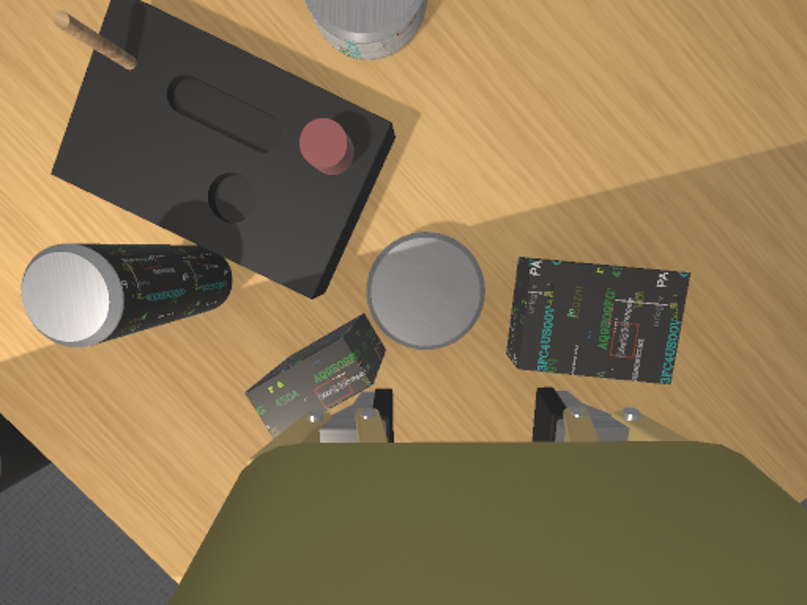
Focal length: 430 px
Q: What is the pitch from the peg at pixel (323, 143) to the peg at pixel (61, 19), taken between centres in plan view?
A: 148 mm.
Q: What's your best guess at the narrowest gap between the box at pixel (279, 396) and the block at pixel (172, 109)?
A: 29 mm.
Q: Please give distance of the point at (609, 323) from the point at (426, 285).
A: 126 mm.
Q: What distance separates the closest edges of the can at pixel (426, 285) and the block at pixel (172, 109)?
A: 27 mm.
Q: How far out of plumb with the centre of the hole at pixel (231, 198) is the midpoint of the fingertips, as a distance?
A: 171 mm.
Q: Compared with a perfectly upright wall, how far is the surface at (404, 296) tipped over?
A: 90 degrees.
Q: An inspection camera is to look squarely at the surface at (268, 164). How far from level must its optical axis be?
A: 90 degrees.
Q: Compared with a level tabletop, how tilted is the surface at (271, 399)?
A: 0 degrees.
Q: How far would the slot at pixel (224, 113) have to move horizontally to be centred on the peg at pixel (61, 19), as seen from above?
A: 71 mm.
